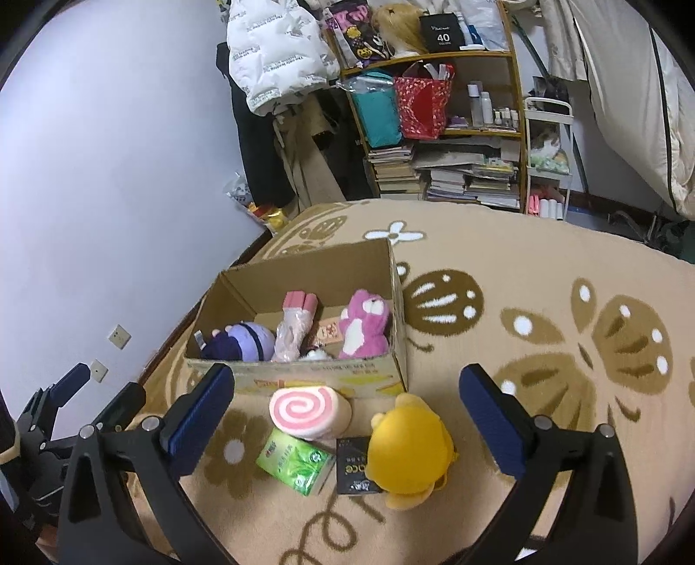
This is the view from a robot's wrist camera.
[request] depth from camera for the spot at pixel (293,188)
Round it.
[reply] 1.16 meters
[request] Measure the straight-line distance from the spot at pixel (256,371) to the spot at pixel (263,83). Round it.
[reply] 0.86 meters
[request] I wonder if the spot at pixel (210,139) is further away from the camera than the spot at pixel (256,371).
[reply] Yes
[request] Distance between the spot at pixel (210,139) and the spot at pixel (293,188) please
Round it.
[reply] 0.49 meters
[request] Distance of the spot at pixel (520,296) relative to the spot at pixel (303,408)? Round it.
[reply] 0.31 meters
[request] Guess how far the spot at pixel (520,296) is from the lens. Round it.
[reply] 0.31 meters
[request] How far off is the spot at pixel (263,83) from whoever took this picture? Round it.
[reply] 0.64 meters
